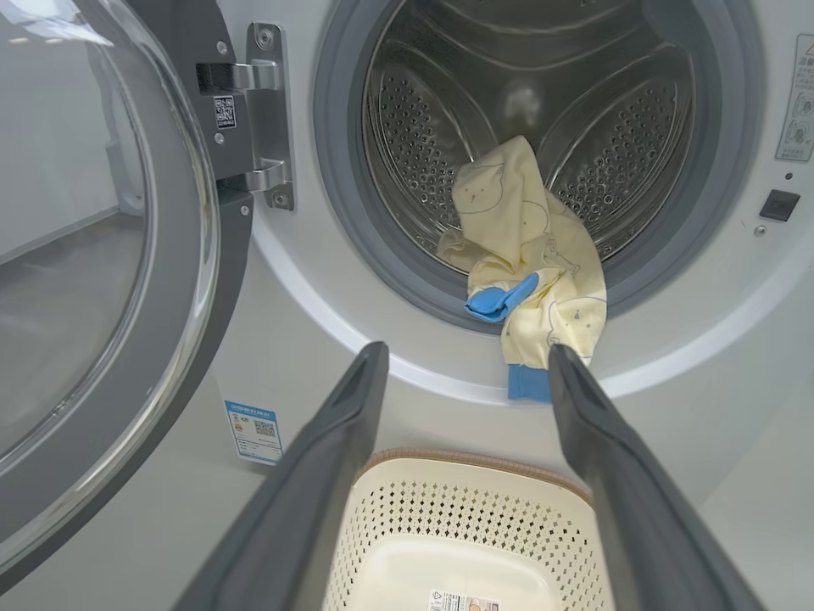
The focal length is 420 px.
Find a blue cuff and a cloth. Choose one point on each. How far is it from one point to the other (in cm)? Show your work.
Blue cuff: at (491, 304), depth ≈ 37.0 cm
Cloth: at (521, 244), depth ≈ 45.5 cm
Gap across the image ≈ 7.4 cm
Depth gap = 45.5 - 37.0 = 8.5 cm
Distance = √(gap across the image² + depth gap²) = √(7.4² + 8.5²) = 11.3 cm
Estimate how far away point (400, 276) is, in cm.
38.8
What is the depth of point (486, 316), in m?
0.369
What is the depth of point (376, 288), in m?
0.399
